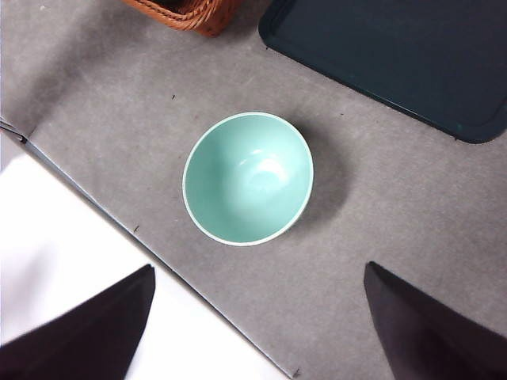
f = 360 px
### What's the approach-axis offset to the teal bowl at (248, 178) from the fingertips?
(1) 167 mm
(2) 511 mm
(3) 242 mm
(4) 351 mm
(3)

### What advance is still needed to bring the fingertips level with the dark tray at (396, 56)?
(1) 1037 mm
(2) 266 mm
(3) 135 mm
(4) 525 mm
(2)

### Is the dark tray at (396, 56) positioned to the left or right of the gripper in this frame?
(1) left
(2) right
(2)

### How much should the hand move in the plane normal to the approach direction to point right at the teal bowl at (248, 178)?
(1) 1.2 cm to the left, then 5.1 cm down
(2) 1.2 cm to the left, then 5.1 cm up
(1)

